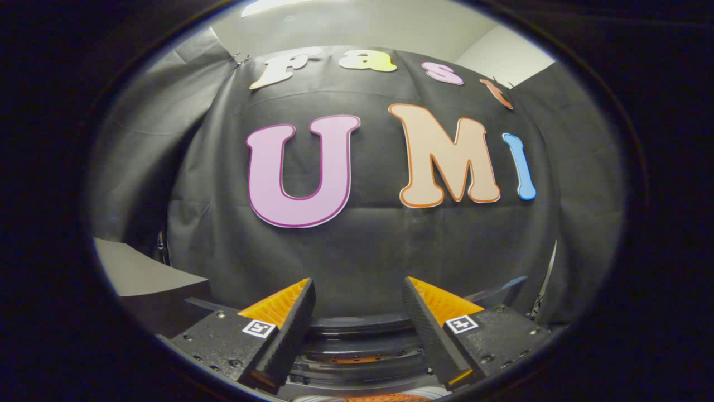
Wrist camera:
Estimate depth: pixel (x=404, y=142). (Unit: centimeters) 40.9 cm.
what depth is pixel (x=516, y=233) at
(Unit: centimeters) I'd estimate 41.3 cm.
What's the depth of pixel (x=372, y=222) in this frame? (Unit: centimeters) Its depth is about 39.3 cm.
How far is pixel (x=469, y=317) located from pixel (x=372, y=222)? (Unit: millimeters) Approximately 331 mm.
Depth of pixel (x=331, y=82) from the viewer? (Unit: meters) Roughly 0.434 m from the viewpoint.
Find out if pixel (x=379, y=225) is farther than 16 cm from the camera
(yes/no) yes
